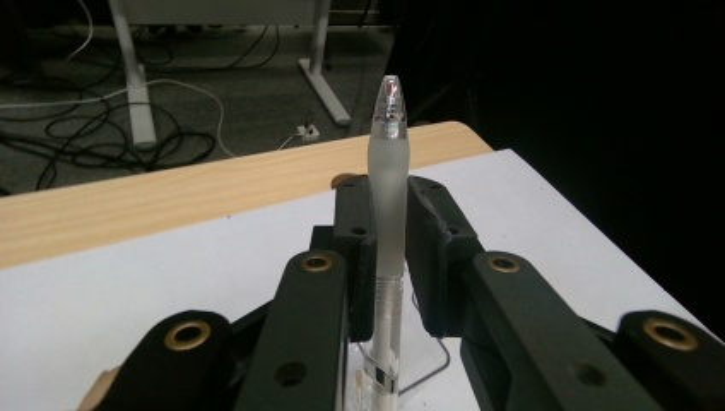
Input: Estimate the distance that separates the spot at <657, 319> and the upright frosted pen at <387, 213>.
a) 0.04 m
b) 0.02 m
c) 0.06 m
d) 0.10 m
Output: c)
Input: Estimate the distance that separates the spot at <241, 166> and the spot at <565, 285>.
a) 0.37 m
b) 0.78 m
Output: a)
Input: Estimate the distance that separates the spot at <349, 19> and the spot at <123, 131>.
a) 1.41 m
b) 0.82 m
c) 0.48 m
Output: a)
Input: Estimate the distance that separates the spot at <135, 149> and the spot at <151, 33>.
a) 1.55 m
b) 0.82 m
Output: b)
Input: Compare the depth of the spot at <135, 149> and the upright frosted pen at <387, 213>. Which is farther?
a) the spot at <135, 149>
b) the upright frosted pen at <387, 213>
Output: a)
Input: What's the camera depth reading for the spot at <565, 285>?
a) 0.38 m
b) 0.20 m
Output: a)
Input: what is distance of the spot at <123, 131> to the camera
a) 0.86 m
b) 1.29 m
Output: b)
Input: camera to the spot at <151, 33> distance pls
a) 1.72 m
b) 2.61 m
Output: a)
